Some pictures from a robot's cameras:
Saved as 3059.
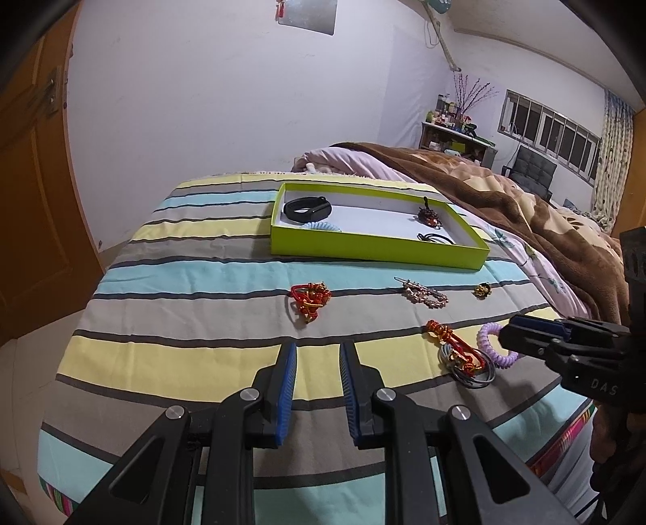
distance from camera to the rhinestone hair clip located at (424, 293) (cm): 24.2
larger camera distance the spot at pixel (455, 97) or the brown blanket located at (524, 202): spot at pixel (455, 97)
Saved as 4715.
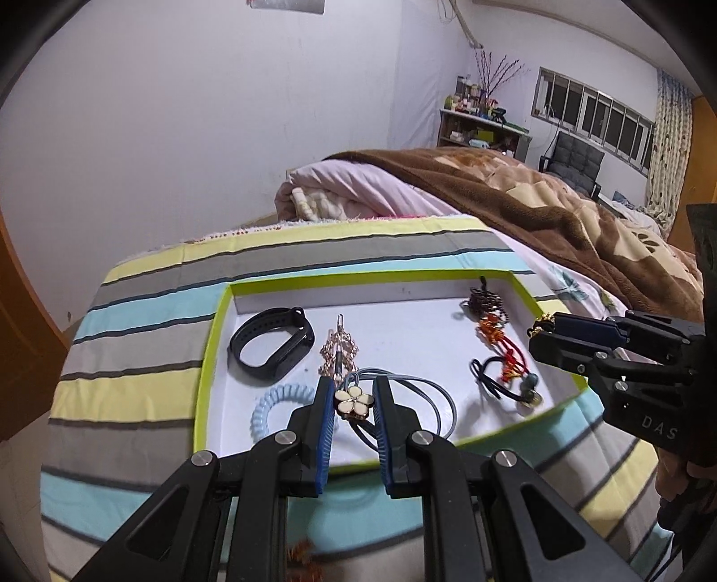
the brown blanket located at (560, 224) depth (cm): 52.1
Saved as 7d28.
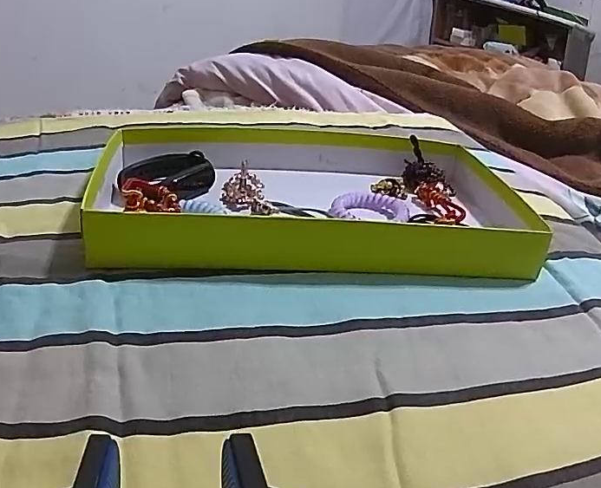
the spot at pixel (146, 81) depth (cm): 148.4
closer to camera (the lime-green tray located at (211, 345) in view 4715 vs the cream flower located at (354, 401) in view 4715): cream flower
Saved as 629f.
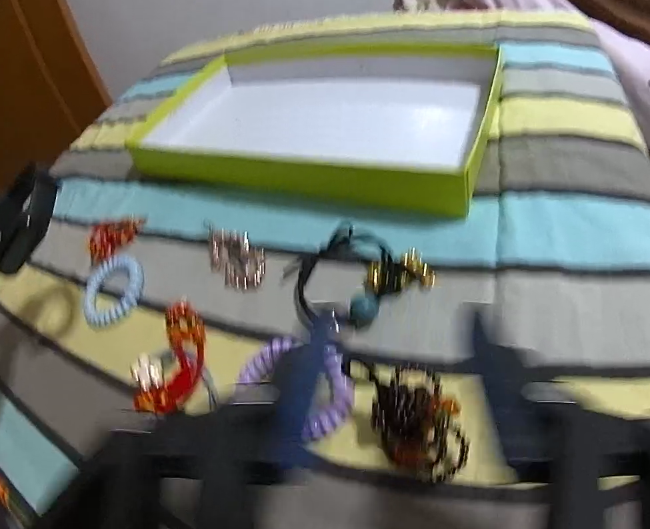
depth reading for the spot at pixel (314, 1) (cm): 118.3
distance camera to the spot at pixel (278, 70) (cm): 36.2
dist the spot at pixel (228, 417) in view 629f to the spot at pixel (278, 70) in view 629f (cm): 35.8
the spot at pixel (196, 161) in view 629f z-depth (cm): 27.2
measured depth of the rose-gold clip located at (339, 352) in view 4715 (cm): 20.6
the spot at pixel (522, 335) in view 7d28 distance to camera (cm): 27.2
